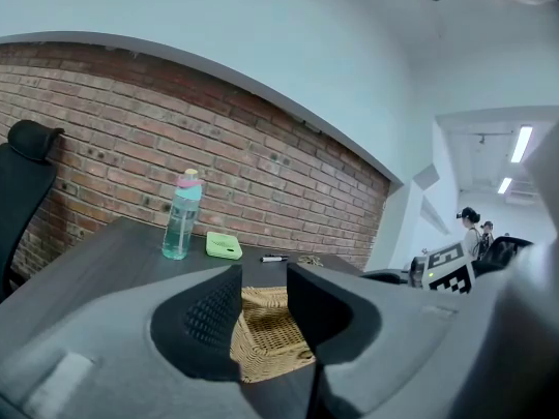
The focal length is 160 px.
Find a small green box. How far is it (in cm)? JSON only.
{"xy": [224, 246], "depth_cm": 55.0}
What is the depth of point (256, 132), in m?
0.696
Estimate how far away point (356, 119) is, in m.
0.765
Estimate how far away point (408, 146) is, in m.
1.067
